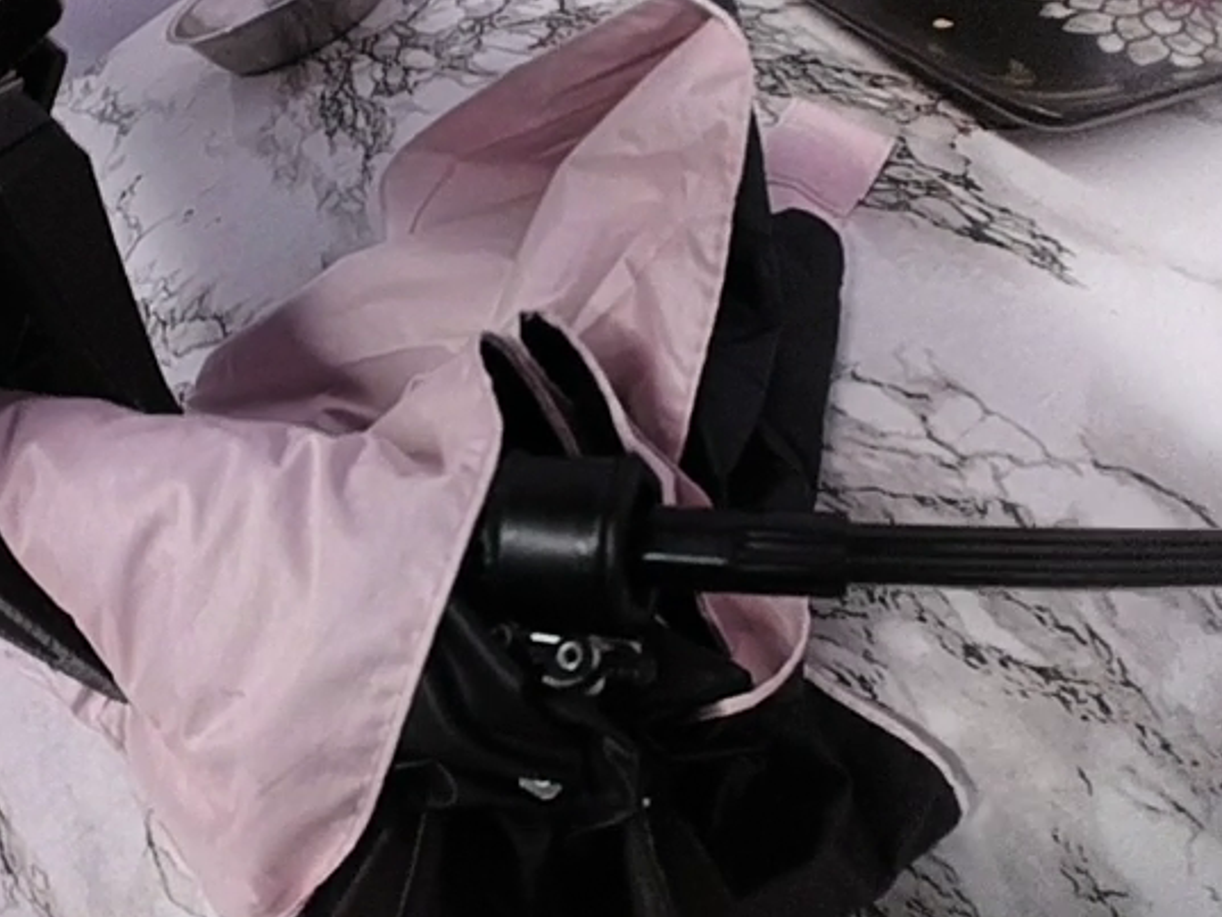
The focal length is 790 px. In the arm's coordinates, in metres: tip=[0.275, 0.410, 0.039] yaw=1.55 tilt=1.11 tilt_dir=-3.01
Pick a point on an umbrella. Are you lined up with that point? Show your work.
Umbrella: pixel (360, 451)
Going straight down, the gripper lands at: (531, 820)
Gap right in the image ≈ -0.009 m
Gap up in the image ≈ 0.037 m
Image right, in the arm's axes = (cos(yaw), sin(yaw)) = (cos(1.55), sin(1.55)) = (0.021, 1.000)
Image up, in the arm's axes = (-sin(yaw), cos(yaw)) = (-1.000, 0.021)
Move = gap right × image right + gap up × image up = -0.009 × (0.021, 1.000) + 0.037 × (-1.000, 0.021) = (-0.037, -0.008) m
Goal = tip + move = (0.275, 0.410) + (-0.037, -0.008) = (0.238, 0.402) m
Distance to move = √((-0.037)² + (-0.008)²) = 0.038 m
Lined up (within 0.02 m)? 0.038 ≥ 0.02, so no
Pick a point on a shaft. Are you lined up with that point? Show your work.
Shaft: pixel (952, 554)
Going straight down, the gripper lands at: (531, 820)
Gap right in the image ≈ 0.054 m
Gap up in the image ≈ 0.018 m
Image right, in the arm's axes = (cos(yaw), sin(yaw)) = (cos(1.55), sin(1.55)) = (0.021, 1.000)
Image up, in the arm's axes = (-sin(yaw), cos(yaw)) = (-1.000, 0.021)
Move = gap right × image right + gap up × image up = 0.054 × (0.021, 1.000) + 0.018 × (-1.000, 0.021) = (-0.017, 0.054) m
Goal = tip + move = (0.275, 0.410) + (-0.017, 0.054) = (0.258, 0.464) m
Distance to move = √((-0.017)² + 0.054²) = 0.057 m
Lined up (within 0.02 m)? 0.057 ≥ 0.02, so no
